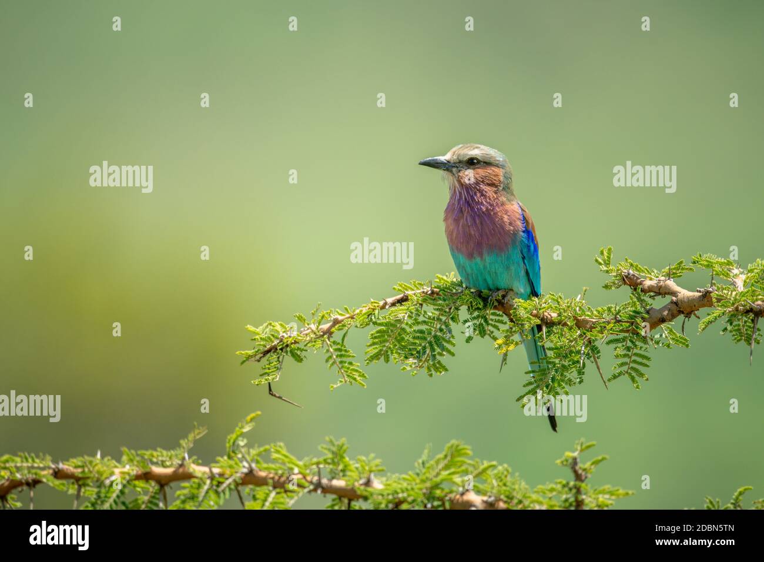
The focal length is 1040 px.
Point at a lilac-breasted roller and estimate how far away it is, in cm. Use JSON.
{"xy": [491, 229], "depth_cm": 103.0}
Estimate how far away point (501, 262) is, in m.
1.009
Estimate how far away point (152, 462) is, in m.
0.647
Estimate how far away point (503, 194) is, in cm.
106.3
